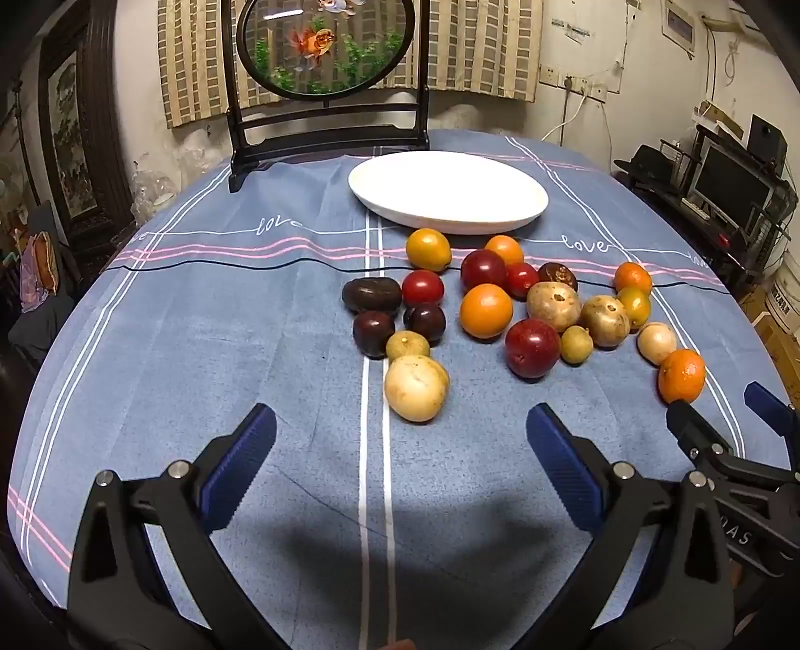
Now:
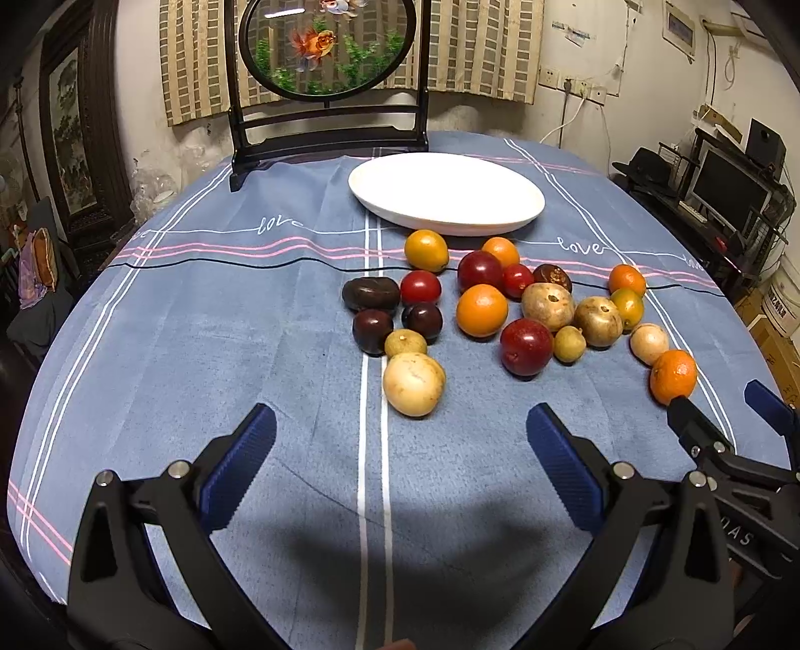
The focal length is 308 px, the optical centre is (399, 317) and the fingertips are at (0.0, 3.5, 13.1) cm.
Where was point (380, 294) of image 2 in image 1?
[381, 294]
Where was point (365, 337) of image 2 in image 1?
[365, 339]
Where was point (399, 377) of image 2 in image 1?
[401, 380]
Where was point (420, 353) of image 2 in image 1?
[423, 355]
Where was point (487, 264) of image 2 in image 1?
[491, 263]
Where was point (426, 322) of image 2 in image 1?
[428, 323]
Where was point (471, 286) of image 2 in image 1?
[475, 285]
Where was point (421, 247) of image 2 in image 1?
[423, 246]
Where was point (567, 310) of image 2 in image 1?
[573, 309]
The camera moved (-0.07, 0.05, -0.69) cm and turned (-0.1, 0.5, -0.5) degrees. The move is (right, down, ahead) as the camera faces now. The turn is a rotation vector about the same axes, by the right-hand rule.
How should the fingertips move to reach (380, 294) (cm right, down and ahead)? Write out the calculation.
Same point in image 1: (381, 294)
Lens distortion: small
Without the rotation = (381, 294) rotated by (0.1, -0.5, 0.5) degrees = (379, 293)
Shift in x = 379 - 380 = -1 px, too small to triangulate
Depth: about 22.1 cm
Right of the camera = (x - centre x) * depth / focal length = (380 - 399) * 22.1 / 308 = -1.4 cm
Down from the camera = (y - centre y) * depth / focal length = (294 - 317) * 22.1 / 308 = -1.7 cm
From the fingertips = (right, down, depth) - fingertips = (-1.4, -1.7, 22.1) - (0.0, 3.5, 13.1) = (-1.4, -5.2, 9.0) cm
Between the fingers? no
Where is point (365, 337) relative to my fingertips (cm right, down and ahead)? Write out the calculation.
Same point in image 1: (365, 339)
Lens distortion: small
Without the rotation = (365, 339) rotated by (0.1, -0.5, 0.5) degrees = (362, 338)
Shift in x = 362 - 365 = -3 px, too small to triangulate
Depth: about 20.5 cm
Right of the camera = (x - centre x) * depth / focal length = (365 - 399) * 20.5 / 308 = -2.3 cm
Down from the camera = (y - centre y) * depth / focal length = (337 - 317) * 20.5 / 308 = 1.3 cm
From the fingertips = (right, down, depth) - fingertips = (-2.3, 1.3, 20.5) - (0.0, 3.5, 13.1) = (-2.3, -2.2, 7.4) cm
Between the fingers? no
